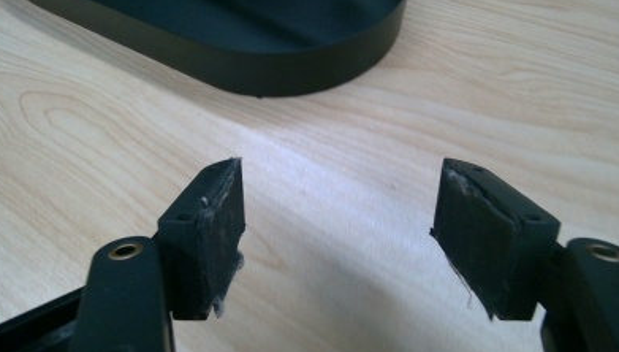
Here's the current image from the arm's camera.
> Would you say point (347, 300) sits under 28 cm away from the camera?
yes
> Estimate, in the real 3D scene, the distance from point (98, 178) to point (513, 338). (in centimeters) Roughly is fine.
Close to 18 cm.
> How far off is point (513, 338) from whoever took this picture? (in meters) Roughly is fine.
It's roughly 0.12 m from the lens.
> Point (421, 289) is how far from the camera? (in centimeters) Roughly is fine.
Roughly 13 cm.
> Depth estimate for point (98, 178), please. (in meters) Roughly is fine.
It's 0.16 m away.
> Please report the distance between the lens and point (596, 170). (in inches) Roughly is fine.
Approximately 6 in.
